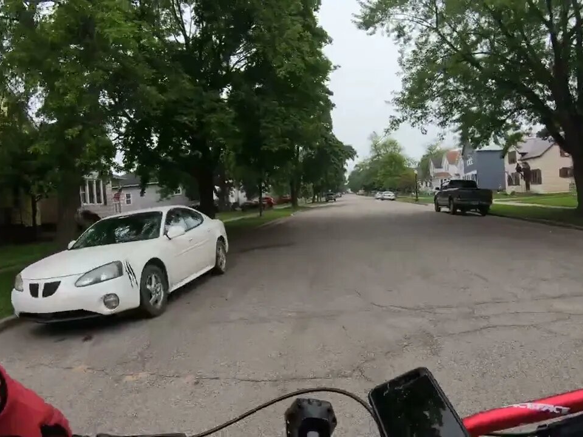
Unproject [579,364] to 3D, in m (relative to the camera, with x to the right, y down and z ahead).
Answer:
(2.51, 1.28, 5.03)

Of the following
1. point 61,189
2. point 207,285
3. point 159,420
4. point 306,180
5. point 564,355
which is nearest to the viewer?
point 159,420

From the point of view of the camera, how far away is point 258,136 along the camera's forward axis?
58.8 feet

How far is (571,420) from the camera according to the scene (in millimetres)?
1926

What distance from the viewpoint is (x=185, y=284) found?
968 cm

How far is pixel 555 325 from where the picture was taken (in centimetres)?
636

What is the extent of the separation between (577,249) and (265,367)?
396 inches

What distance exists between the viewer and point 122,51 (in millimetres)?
10224

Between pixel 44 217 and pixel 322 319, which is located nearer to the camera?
pixel 322 319

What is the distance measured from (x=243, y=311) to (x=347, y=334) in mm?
1981

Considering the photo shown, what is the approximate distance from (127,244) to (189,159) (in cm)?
1298

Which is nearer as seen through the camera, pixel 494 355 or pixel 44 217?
pixel 494 355

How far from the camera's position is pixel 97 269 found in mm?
7040

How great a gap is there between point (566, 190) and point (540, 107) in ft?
126

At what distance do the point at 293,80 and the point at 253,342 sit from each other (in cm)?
1306

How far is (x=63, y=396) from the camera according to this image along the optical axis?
193 inches

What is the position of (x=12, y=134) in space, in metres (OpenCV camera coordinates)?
(-6.15, -1.85, 12.37)

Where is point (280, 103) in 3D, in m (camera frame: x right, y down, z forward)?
(-0.35, -3.59, 17.73)

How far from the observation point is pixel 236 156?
2029cm

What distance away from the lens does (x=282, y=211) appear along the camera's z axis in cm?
4431

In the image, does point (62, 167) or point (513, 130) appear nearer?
point (62, 167)

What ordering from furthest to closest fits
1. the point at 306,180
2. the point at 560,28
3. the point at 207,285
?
the point at 306,180 > the point at 560,28 > the point at 207,285

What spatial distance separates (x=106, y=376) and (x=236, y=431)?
6.33 feet
